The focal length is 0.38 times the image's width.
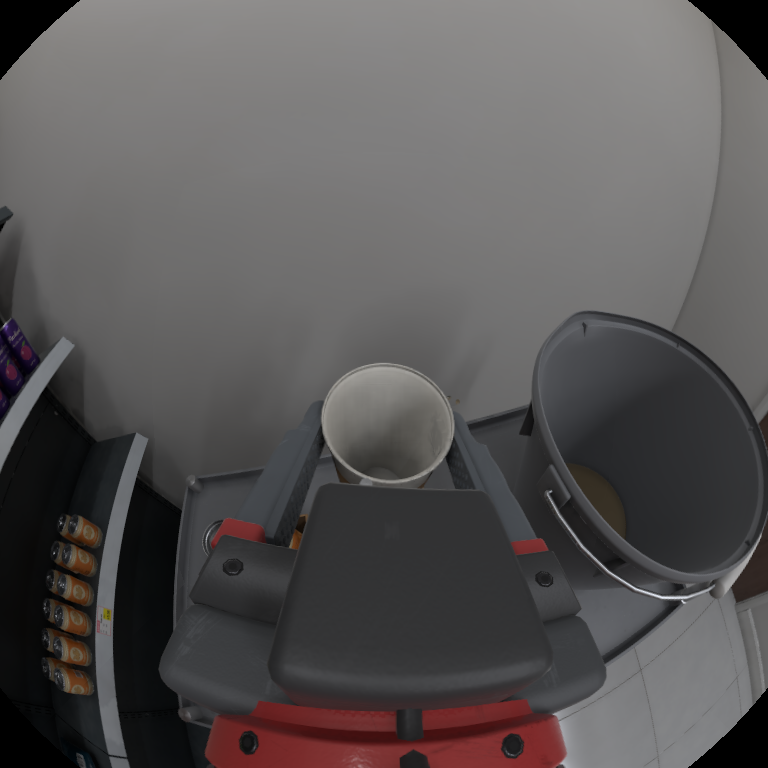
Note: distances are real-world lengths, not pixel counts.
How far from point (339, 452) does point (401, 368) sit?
0.201 feet

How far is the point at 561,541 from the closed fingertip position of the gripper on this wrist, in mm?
175

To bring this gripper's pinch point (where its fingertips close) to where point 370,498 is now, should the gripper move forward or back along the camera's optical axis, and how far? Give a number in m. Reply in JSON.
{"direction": "back", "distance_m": 0.123}

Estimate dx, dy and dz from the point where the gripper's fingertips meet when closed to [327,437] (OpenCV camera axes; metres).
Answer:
(-0.027, 0.004, -0.037)

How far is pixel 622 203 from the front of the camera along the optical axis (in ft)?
1.760

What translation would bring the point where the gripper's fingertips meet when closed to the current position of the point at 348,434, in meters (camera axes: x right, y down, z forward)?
(-0.023, 0.011, 0.013)

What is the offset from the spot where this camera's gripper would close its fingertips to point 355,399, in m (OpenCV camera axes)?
(-0.018, -0.011, 0.005)

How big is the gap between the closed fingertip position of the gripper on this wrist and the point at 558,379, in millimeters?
226

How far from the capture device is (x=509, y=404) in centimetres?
105.7

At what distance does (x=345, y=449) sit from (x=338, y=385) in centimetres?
4.8

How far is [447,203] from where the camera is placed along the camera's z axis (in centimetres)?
52.9

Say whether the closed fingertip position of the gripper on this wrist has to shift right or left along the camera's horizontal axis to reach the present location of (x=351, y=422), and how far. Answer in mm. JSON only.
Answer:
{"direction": "left", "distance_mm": 21}

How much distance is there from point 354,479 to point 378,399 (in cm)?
6.5

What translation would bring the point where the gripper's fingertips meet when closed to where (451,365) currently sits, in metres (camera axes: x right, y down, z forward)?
(0.198, -0.075, 0.689)

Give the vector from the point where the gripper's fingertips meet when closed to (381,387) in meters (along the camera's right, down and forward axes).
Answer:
(-0.003, -0.018, 0.009)

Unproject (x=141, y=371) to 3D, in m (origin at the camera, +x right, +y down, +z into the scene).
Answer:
(-0.693, -0.036, 0.644)

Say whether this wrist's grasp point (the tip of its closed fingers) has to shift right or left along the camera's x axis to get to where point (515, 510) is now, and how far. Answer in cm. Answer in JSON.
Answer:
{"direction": "right", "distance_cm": 4.3}

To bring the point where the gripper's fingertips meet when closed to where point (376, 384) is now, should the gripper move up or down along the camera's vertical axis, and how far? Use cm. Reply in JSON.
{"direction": "up", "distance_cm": 2.0}

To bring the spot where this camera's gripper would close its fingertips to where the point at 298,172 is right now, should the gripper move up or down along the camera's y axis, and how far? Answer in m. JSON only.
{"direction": "up", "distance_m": 0.415}

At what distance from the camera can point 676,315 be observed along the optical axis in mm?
906
